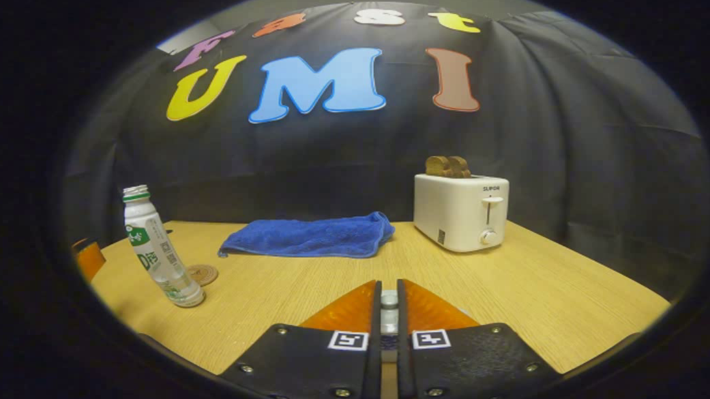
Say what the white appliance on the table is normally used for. It is used for toasting slices of bread.
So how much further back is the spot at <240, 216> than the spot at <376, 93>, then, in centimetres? 11 cm.
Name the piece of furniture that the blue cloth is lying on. a wooden table
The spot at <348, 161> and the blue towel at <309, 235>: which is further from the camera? The spot at <348, 161>.
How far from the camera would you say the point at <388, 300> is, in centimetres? 11 cm.
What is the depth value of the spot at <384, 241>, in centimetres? 39 cm.
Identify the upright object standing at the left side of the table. a white and green bottle
